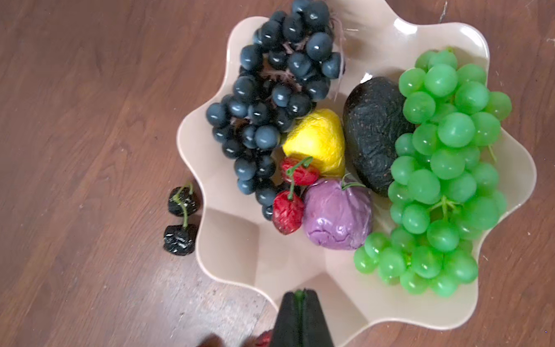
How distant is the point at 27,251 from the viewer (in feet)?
1.17

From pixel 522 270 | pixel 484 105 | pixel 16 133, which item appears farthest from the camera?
pixel 16 133

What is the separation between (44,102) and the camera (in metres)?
0.37

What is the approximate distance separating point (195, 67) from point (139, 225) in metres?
0.17

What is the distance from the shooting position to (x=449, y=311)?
0.588 ft

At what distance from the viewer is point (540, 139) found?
8.75 inches

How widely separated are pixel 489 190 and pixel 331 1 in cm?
17.2

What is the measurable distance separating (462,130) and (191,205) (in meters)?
0.24

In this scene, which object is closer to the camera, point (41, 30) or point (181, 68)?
point (181, 68)

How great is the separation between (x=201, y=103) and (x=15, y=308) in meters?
0.30

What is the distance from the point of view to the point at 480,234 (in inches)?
6.74

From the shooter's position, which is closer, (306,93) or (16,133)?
(306,93)

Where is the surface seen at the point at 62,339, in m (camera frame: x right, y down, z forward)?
(-0.227, 0.164, 0.334)

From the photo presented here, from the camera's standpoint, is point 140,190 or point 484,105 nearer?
point 484,105

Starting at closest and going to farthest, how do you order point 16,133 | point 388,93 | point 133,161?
point 388,93 → point 133,161 → point 16,133

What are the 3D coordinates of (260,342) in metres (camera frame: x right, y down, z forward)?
(-0.014, 0.144, 0.273)

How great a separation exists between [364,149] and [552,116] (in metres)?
0.18

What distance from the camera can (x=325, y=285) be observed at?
0.747ft

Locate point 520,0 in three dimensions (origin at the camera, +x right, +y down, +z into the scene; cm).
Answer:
(22.8, -15.1, 23.0)

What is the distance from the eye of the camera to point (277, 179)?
0.24 meters

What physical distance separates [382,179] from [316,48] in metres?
0.10

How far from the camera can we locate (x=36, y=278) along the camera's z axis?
0.35 meters

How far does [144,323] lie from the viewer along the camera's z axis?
31.0cm
